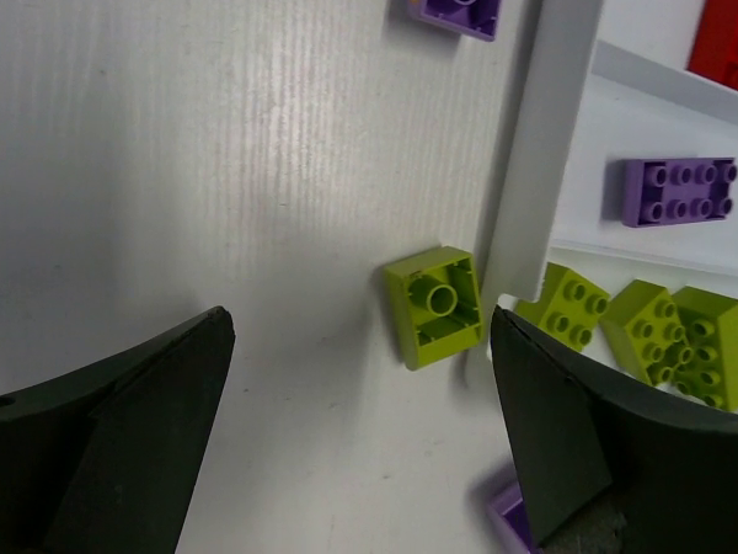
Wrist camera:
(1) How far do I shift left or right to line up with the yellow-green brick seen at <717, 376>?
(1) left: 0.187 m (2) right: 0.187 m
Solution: 2
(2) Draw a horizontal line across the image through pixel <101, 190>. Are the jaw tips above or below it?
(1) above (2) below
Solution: 2
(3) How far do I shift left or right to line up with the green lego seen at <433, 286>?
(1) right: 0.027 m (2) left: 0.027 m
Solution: 1
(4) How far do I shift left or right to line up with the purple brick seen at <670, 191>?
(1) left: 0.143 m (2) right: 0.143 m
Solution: 2
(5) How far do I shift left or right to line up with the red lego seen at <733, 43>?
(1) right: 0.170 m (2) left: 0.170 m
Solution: 1
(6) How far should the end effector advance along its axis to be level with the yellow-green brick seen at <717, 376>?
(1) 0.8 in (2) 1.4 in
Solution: 2
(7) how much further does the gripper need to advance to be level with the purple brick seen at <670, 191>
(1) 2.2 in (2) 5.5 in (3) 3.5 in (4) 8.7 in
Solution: 3
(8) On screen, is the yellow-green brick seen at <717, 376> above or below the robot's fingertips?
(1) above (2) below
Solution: 2
